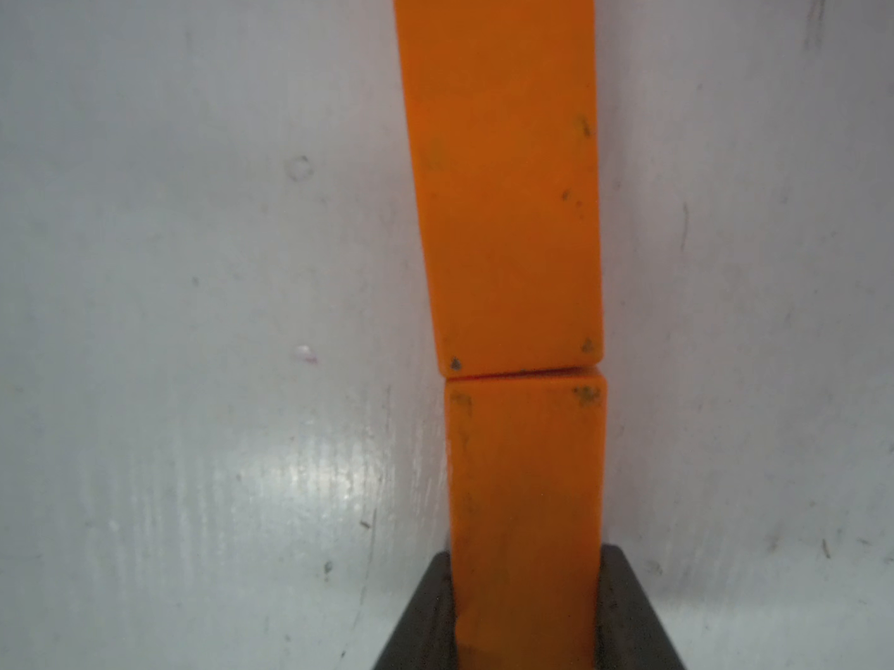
[request] How far ahead, along the approach direction, is the orange block at (493, 0) from the gripper fingers, in centimeters?
[reply] 1.7 centimeters.
[request] What two moves in the plane at right angles to the fingers would put the TCP in line with the orange block at (493, 0), in centimeters?
[reply] 0.5 centimeters to the left, 10.1 centimeters up.
